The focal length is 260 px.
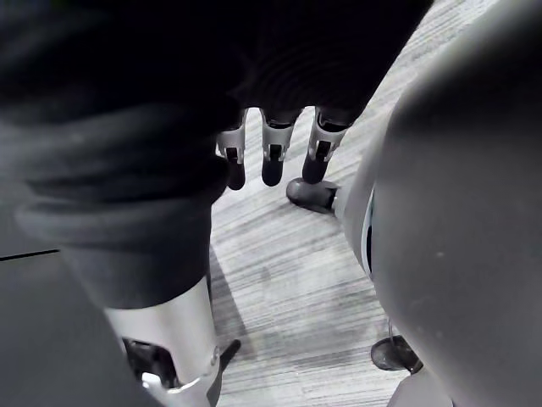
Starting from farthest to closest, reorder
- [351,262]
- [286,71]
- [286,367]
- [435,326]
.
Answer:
[286,367], [351,262], [435,326], [286,71]

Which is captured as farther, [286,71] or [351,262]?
[351,262]

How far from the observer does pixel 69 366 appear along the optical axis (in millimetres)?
336

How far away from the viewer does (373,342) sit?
1.898 feet

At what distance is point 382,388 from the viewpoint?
0.579 meters

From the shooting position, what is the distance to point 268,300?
2.150ft

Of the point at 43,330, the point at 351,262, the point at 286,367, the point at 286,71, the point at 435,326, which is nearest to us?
the point at 286,71

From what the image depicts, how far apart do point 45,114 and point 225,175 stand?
0.038 metres

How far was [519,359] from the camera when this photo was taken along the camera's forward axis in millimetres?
66

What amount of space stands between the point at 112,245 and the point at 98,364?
0.422m

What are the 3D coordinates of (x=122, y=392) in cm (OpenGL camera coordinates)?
(-20.7, -26.4, -37.7)

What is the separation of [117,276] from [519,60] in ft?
0.371

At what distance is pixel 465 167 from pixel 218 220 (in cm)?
63.5

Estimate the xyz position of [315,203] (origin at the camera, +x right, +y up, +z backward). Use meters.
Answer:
(0.114, 0.021, -0.563)

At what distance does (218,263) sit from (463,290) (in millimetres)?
650

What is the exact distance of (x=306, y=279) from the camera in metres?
0.619

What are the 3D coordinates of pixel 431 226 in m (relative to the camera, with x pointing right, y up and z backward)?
(0.059, -0.005, -0.091)

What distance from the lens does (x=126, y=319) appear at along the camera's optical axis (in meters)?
0.074

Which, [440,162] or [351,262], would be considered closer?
[440,162]

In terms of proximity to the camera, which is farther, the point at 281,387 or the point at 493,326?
the point at 281,387

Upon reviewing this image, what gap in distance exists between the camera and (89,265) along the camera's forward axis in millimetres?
63

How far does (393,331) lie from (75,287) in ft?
1.979

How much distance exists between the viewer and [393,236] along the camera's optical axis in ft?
0.374
